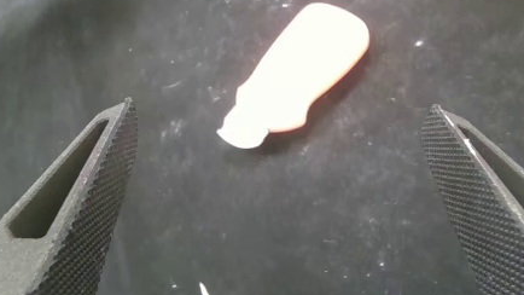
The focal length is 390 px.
How far does the pink bottle extend at its longest in centimeters?

11.9

What's the distance from my viewpoint to the pink bottle in centimeters?

25.8

